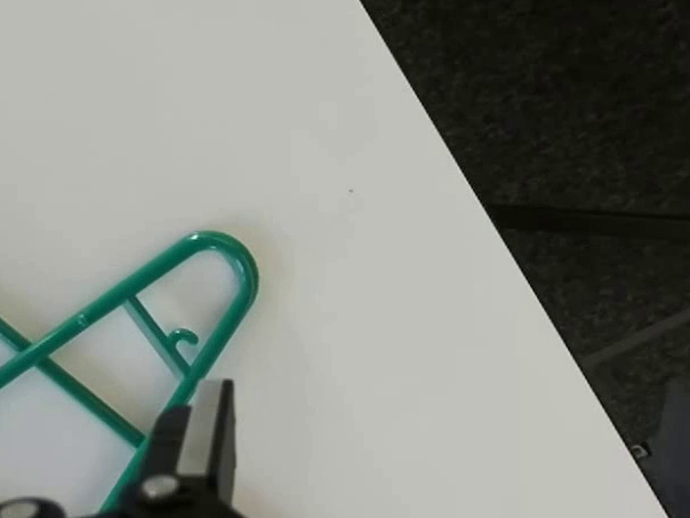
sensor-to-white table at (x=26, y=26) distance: 35.5 centimetres
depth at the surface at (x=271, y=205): 37.5 centimetres
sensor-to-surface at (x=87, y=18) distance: 35.4 centimetres
